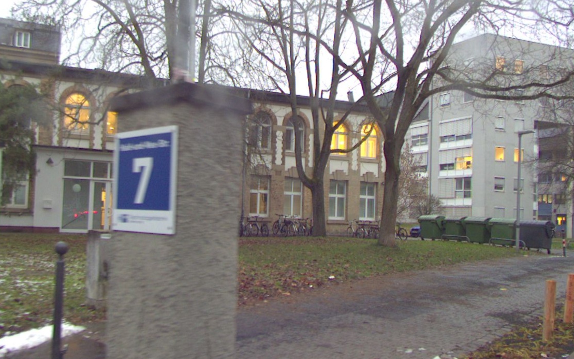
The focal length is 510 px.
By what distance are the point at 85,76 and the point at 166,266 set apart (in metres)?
12.8

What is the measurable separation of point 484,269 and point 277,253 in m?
4.95

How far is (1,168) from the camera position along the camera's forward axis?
4.52 metres

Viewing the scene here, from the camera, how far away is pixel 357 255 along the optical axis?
14389 millimetres

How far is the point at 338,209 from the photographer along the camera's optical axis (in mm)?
30995

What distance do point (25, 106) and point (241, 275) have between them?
1171cm

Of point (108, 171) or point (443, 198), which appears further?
point (443, 198)

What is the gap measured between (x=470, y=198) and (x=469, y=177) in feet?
10.4

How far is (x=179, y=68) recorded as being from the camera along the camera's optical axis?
2.71 m

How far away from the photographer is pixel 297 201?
30295mm

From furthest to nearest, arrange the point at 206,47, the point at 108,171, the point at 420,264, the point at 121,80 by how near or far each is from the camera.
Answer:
the point at 121,80
the point at 108,171
the point at 420,264
the point at 206,47

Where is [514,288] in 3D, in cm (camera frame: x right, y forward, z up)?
(398, 961, -186)

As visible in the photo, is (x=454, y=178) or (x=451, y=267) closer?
(x=451, y=267)

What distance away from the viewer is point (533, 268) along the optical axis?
44.0 feet

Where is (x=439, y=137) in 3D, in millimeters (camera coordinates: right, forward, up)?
(17099, 61132, 4582)

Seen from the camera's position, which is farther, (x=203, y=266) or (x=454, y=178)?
(x=454, y=178)

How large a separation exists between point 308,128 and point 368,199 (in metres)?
5.72

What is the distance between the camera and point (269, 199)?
29.0 meters

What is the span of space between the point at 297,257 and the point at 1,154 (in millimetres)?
9022

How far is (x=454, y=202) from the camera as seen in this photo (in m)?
58.9

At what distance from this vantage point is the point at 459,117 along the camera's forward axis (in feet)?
193

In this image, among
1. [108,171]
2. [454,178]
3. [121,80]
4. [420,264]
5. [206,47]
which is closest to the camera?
[206,47]

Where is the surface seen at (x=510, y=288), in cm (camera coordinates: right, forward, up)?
(393, 965, -187)
